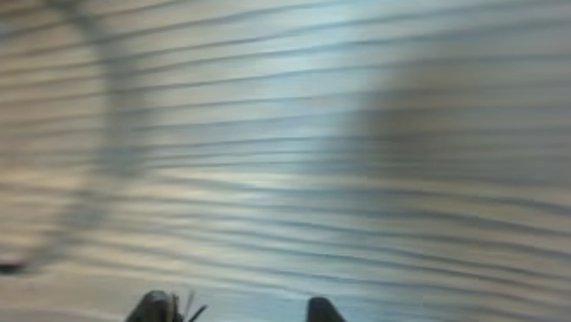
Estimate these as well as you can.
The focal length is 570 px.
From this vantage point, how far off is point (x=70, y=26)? 23.9 cm
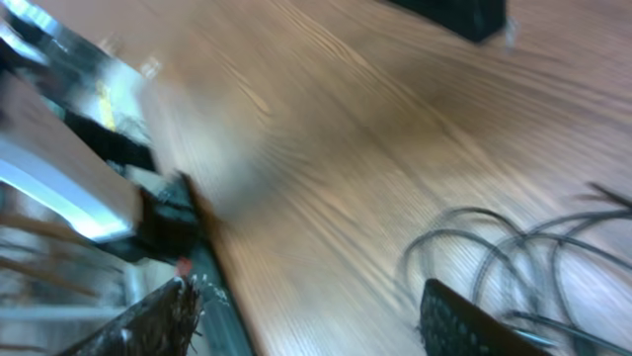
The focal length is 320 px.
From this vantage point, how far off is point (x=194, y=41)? 77.6 cm
